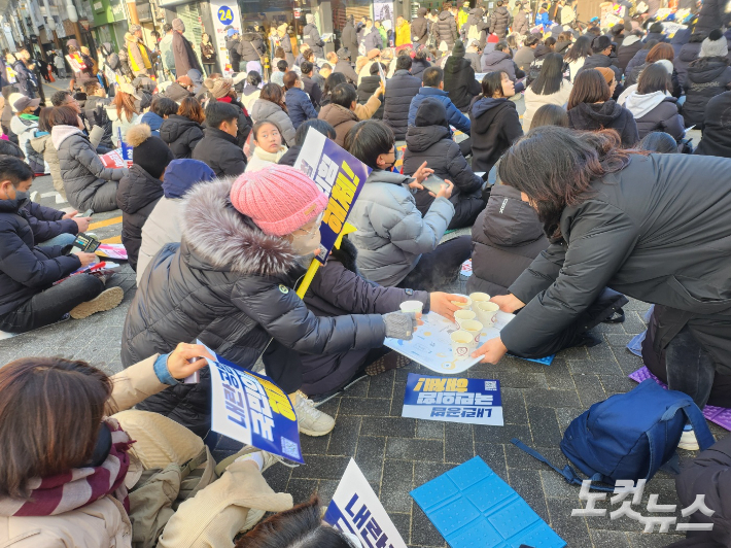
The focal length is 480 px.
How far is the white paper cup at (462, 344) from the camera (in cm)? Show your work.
Edge pixels: (461, 329), (461, 360)
Real size: about 16.8 cm
Size in pixels = 360 - 329 = 31 px
Distance from the camera = focal length * real size / size in pixels = 480 * 16.8 / 31 = 260.1 cm
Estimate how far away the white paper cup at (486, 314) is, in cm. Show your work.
Edge pixels: (486, 301), (486, 327)
Real size: about 15.2 cm
Size in pixels = 327 - 301 = 26 px
Distance from the camera = focal length * real size / size in pixels = 480 * 15.2 / 26 = 280.6 cm
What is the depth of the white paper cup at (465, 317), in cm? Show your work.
Edge pixels: (454, 316), (475, 316)
Real size: about 12.2 cm
Size in pixels = 475 - 454 = 21 px
Distance from the camera = focal length * real size / size in pixels = 480 * 12.2 / 21 = 278.9 cm
